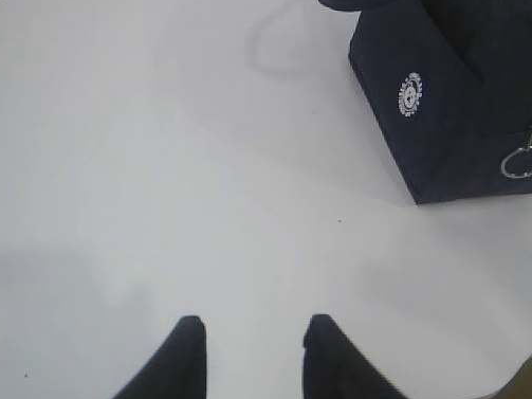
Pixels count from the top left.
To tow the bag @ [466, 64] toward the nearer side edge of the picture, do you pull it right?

Yes.

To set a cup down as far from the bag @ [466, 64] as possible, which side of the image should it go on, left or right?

Left.

